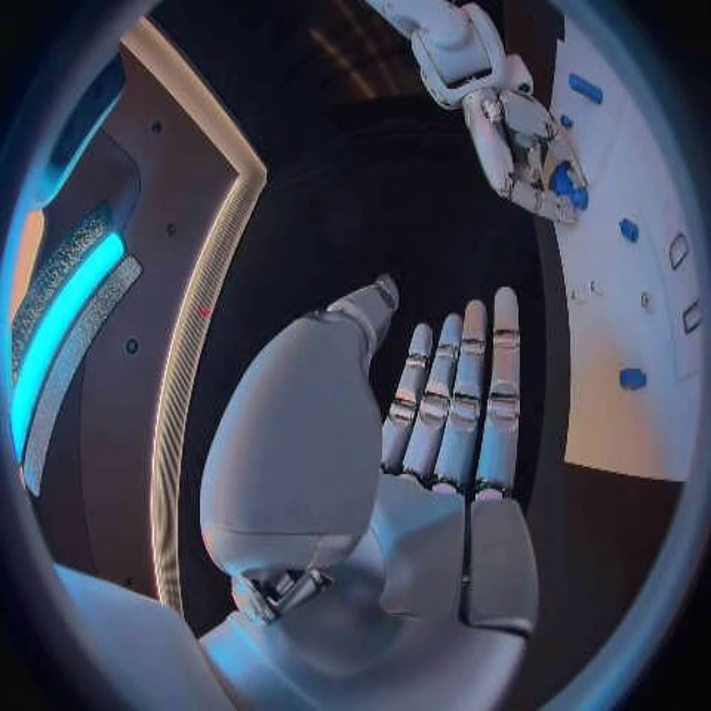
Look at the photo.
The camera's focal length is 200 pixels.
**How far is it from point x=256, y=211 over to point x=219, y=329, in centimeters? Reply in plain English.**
Just about 72.2 cm.

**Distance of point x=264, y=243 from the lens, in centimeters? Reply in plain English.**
Depth: 97.8 cm.

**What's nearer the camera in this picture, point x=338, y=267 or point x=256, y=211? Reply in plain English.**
The nearer one is point x=338, y=267.

